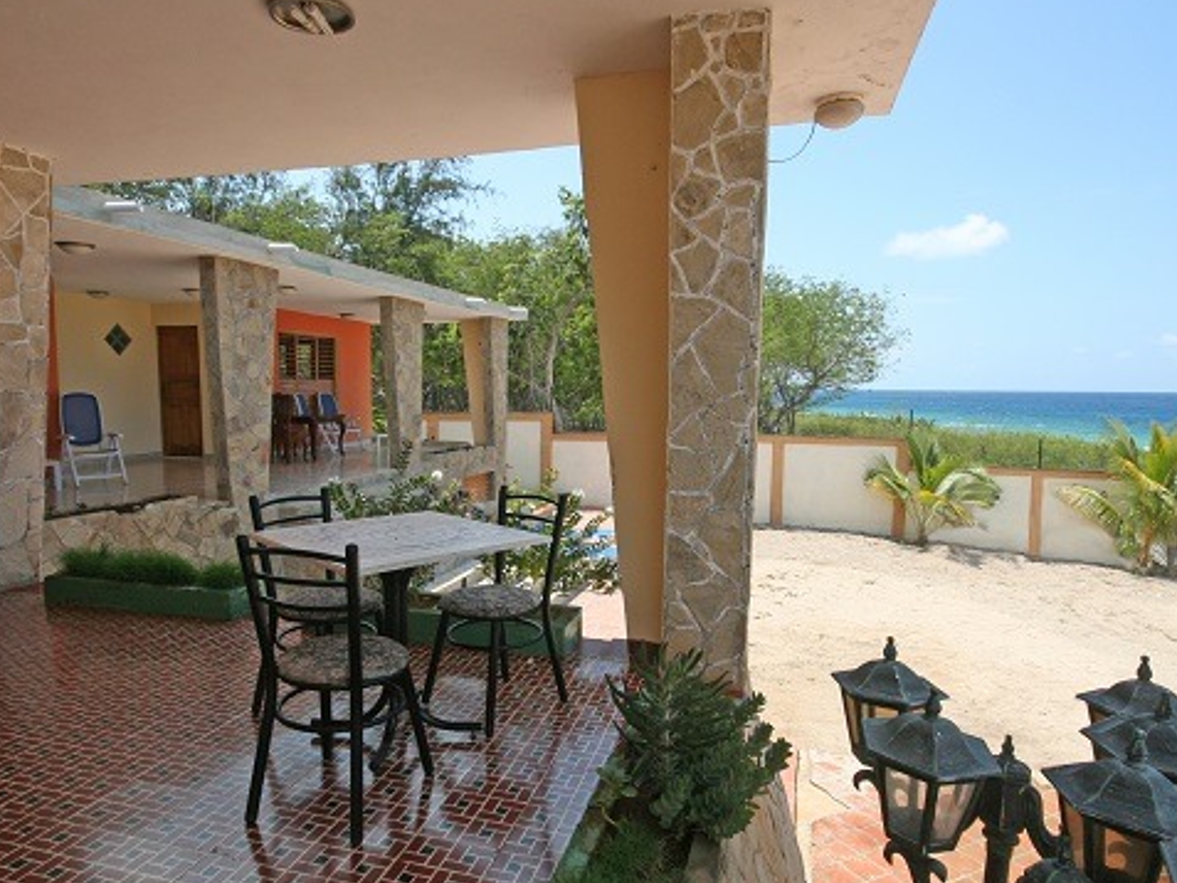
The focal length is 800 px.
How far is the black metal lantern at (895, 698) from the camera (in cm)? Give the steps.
Endpoints: (851, 753), (932, 682)
True span ≈ 25.3 cm
Apparent span = √((932 - 851)² + (753 - 682)²) = 108 px
Distance = focal length × true span / apparent span = 800 × 25.3 / 108 = 187.4 cm
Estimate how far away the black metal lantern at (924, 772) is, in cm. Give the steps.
Endpoints: (897, 714), (953, 849)
True span ≈ 28.2 cm
Apparent span = √((953 - 897)² + (849 - 714)²) = 146 px
Distance = focal length × true span / apparent span = 800 × 28.2 / 146 = 154.5 cm
